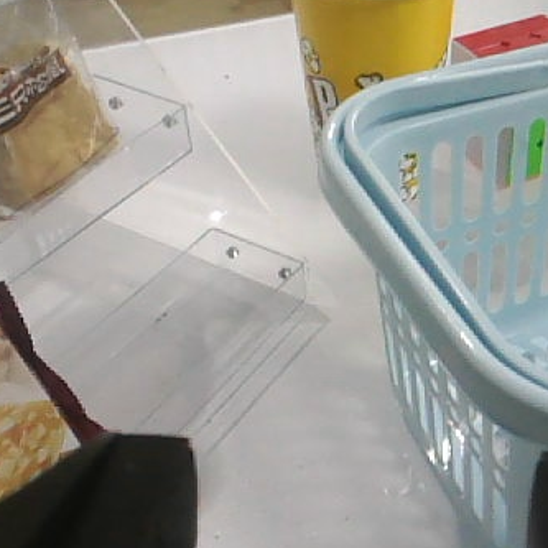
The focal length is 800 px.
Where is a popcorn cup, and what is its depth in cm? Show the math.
Location: (374, 10)
Opposite edges: (300, 45), (448, 45)
Size in pixels = 448 - 300 = 148 px
Actual size ~ 9.9 cm
Depth = focal length * actual size / size in pixels = 800 * 9.9 / 148 = 53.5 cm
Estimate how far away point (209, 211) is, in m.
0.63
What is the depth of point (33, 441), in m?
0.39
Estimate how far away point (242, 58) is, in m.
0.81
